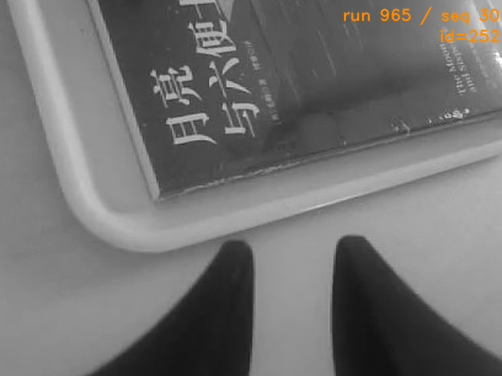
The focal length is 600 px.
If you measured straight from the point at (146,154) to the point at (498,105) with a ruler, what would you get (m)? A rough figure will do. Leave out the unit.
0.19
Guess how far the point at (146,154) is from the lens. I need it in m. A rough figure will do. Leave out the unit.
0.23
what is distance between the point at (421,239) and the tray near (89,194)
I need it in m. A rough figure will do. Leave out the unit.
0.15
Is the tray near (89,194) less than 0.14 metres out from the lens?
no
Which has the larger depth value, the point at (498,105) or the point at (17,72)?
point at (498,105)
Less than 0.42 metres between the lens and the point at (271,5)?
yes
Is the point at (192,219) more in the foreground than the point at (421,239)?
yes
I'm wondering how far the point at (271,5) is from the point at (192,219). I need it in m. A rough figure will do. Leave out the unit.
0.11
